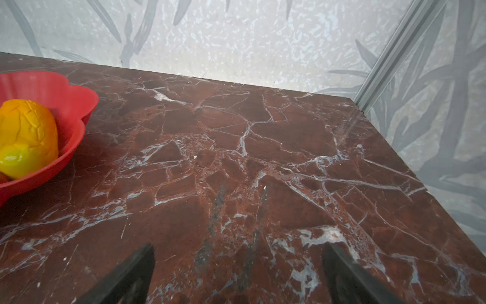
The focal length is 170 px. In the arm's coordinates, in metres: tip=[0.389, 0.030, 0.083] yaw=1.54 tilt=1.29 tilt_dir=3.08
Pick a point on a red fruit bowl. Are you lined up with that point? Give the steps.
Red fruit bowl: pixel (71, 101)
Spot straight below the gripper: (225, 285)
Gap right in the image ≈ -0.215 m
Gap up in the image ≈ 0.178 m
Image right, in the arm's axes = (cos(yaw), sin(yaw)) = (cos(1.54), sin(1.54)) = (0.031, 1.000)
Image up, in the arm's axes = (-sin(yaw), cos(yaw)) = (-1.000, 0.031)
Move = gap right · image right + gap up · image up = -0.215 · (0.031, 1.000) + 0.178 · (-1.000, 0.031) = (-0.185, -0.209) m
New position = tip + move = (0.389, 0.030) + (-0.185, -0.209) = (0.204, -0.179) m
Distance to move = √((-0.185)² + (-0.209)²) = 0.279 m
Lined up (within 0.02 m)? 0.279 ≥ 0.02, so no
